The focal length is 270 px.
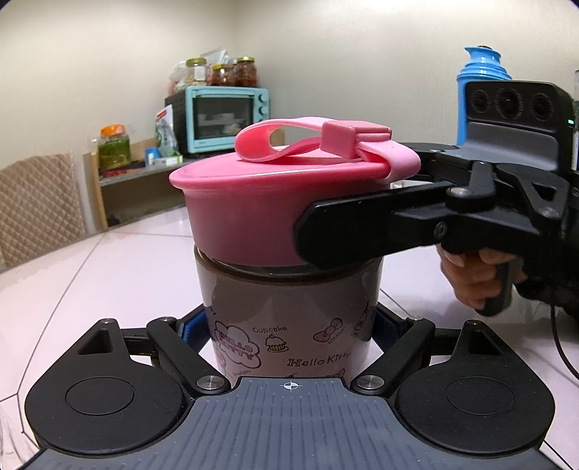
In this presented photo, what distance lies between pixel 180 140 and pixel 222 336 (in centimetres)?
112.3

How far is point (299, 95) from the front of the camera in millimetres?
1114

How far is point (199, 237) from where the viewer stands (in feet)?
0.276

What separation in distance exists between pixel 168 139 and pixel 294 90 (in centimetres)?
60.2

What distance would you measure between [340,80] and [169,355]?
1148mm

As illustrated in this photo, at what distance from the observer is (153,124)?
1.073 metres

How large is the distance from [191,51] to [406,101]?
1082 mm

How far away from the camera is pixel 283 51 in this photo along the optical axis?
108.0 cm

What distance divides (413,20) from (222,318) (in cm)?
113.2

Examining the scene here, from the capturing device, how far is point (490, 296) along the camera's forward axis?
14.2 centimetres

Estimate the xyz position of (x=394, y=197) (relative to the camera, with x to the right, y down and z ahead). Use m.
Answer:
(0.028, -0.011, 0.070)

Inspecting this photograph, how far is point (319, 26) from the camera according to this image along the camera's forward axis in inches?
36.37

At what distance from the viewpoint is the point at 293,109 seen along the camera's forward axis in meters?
1.155

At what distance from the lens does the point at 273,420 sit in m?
0.049

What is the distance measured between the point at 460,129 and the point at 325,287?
0.489 m

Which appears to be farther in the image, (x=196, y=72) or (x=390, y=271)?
(x=196, y=72)

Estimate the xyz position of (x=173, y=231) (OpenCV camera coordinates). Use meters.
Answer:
(-0.200, -0.012, 0.425)

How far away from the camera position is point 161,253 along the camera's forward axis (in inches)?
13.60

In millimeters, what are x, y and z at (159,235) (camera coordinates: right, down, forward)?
(-220, -5, 407)

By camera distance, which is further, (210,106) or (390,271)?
(210,106)

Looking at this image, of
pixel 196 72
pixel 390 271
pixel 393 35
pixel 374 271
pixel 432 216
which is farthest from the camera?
pixel 196 72

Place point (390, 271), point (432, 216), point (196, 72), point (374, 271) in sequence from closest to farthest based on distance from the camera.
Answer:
point (432, 216) < point (374, 271) < point (390, 271) < point (196, 72)

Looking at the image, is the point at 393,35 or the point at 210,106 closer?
the point at 393,35
